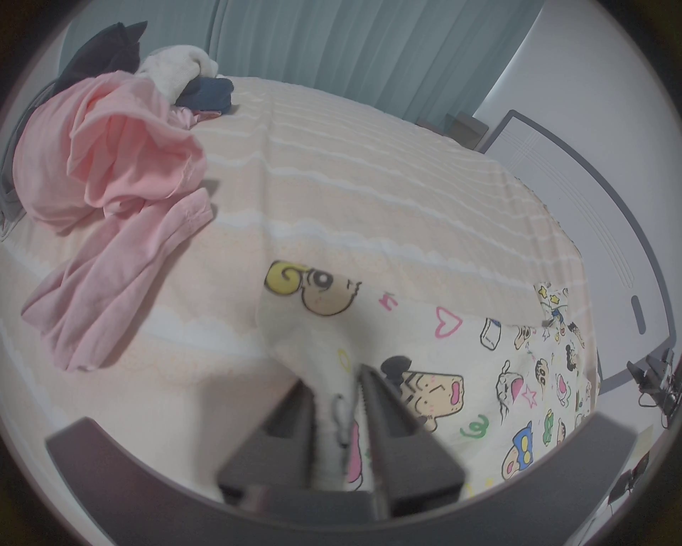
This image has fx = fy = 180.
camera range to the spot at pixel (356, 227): 14 cm.
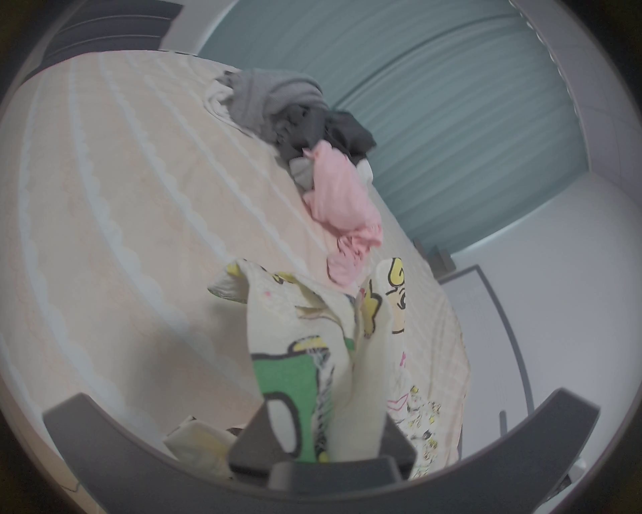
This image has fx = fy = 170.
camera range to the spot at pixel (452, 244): 152 cm.
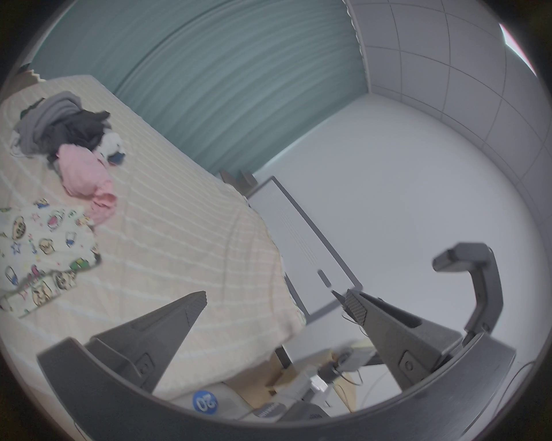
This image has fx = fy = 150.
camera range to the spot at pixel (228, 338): 39 cm.
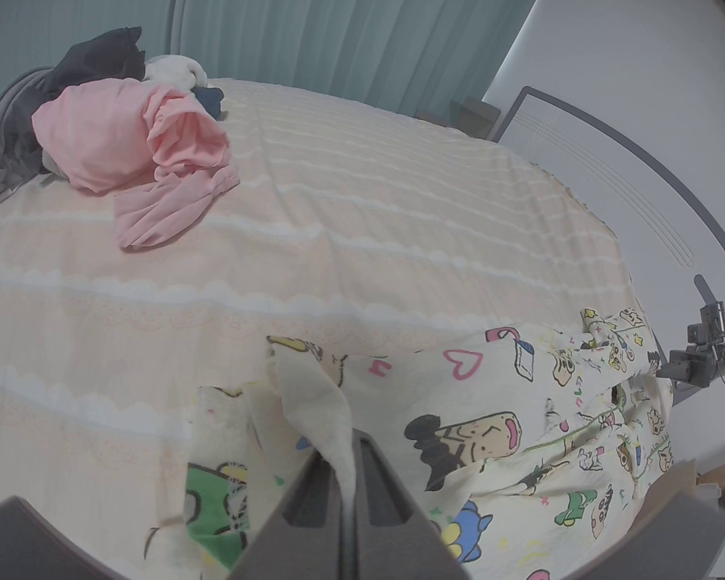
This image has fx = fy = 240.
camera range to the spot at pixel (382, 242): 23 cm.
